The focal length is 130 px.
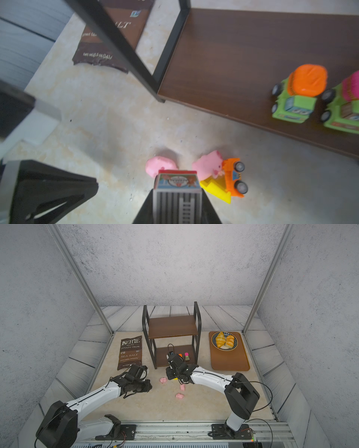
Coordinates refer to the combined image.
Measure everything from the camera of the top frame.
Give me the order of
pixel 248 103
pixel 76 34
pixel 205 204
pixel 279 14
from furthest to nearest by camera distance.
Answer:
pixel 76 34 > pixel 279 14 > pixel 248 103 > pixel 205 204

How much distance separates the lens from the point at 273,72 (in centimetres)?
16.4

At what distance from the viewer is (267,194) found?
0.167 metres

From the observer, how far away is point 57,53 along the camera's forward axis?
346 mm

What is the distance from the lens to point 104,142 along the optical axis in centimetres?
24.5

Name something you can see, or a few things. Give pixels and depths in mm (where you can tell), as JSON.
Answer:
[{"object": "grey truck", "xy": [178, 183], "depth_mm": 73}, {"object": "orange-topped truck", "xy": [299, 91], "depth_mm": 121}, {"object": "worktop", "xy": [108, 136], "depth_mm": 247}, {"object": "pink-topped truck", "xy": [348, 104]}]

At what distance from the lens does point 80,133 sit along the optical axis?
265 millimetres

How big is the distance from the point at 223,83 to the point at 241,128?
7.1 centimetres

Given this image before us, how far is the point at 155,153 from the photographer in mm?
217

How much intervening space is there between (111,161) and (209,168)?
179 mm

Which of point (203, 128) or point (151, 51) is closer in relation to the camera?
point (203, 128)

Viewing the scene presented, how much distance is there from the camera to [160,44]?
267mm

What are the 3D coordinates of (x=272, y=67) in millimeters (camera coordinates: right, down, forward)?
(127, -61, 167)

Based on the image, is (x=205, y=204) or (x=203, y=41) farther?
(x=203, y=41)

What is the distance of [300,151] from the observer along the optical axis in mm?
168

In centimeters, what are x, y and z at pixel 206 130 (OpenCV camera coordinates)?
(4.8, 2.2, 20.5)

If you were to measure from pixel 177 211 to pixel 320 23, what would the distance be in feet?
0.884

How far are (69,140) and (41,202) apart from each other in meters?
0.185
